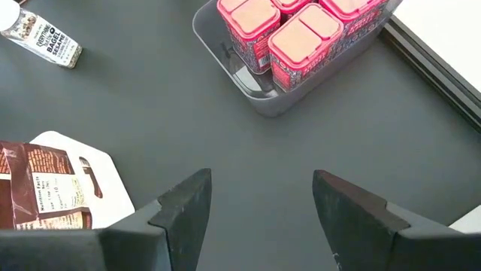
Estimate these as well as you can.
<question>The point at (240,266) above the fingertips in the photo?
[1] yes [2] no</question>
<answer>2</answer>
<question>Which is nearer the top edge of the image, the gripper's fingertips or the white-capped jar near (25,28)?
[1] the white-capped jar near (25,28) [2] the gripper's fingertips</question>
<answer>1</answer>
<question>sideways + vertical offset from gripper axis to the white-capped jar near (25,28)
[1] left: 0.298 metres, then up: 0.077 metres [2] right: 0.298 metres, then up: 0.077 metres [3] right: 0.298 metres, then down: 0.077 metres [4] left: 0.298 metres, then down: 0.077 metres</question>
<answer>1</answer>
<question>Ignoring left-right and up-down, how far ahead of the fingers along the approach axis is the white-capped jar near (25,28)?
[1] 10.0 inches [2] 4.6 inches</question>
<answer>1</answer>
